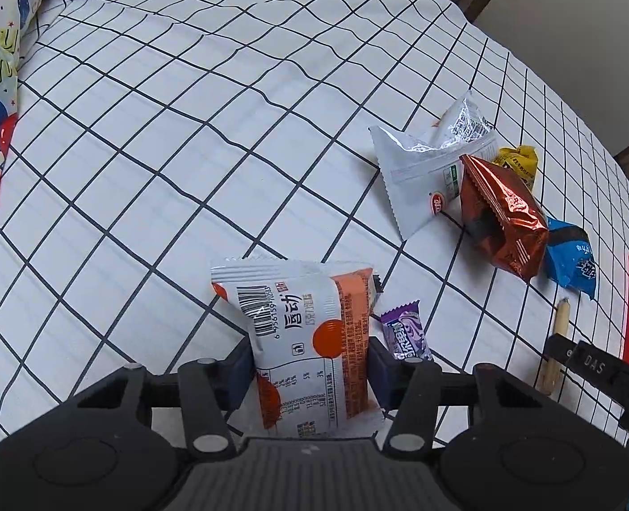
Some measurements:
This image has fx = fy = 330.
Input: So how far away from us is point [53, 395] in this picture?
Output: 5.0 in
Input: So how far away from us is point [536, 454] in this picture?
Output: 1.8 in
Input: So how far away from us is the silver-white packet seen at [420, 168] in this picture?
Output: 7.7 in
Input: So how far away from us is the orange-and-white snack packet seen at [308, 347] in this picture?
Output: 4.6 in
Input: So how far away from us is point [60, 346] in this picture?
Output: 5.4 in
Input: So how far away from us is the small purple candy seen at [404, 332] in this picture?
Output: 7.0 in
